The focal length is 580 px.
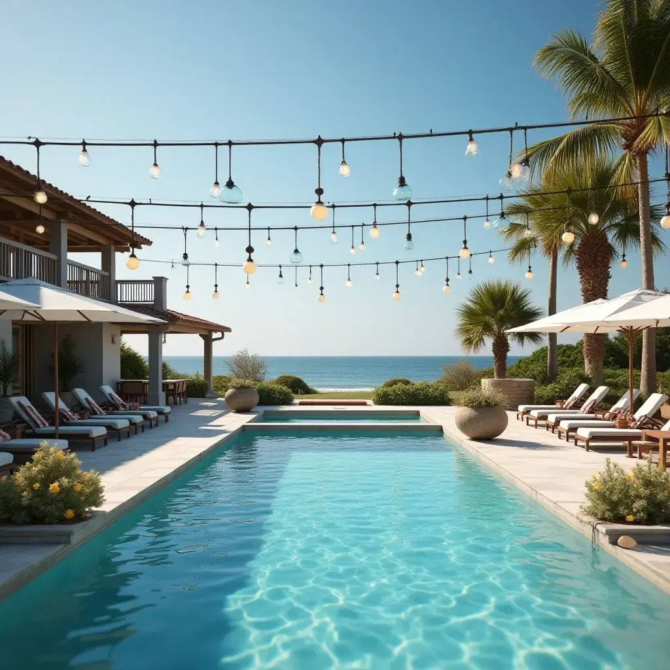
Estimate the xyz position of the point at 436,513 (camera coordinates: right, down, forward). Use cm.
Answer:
(129, 229, 739)

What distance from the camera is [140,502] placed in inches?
289

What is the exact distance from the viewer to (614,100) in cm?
1527

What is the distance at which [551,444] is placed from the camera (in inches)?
456

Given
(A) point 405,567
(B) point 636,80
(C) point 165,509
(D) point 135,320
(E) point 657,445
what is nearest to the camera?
(A) point 405,567

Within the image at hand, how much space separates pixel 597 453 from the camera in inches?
414

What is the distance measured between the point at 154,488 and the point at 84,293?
39.9 feet

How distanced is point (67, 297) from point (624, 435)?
33.6ft

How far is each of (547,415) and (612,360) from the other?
1489 cm

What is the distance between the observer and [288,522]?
23.0 feet

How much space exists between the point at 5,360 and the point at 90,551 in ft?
31.4

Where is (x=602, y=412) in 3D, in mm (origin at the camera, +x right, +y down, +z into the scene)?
(6494, 1884, 14062)

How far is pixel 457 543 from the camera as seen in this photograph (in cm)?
628

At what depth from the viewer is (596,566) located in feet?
17.7

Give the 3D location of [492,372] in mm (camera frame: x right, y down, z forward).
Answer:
(7659, 1831, 28172)

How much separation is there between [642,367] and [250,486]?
11.2m

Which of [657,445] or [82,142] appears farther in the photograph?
[657,445]

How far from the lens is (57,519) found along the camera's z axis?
583 cm

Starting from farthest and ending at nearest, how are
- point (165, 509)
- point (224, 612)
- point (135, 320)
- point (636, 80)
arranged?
1. point (636, 80)
2. point (135, 320)
3. point (165, 509)
4. point (224, 612)

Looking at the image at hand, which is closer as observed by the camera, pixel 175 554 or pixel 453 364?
pixel 175 554

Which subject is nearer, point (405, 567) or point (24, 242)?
point (405, 567)

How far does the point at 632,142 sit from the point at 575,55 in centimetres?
292

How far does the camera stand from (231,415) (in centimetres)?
1723
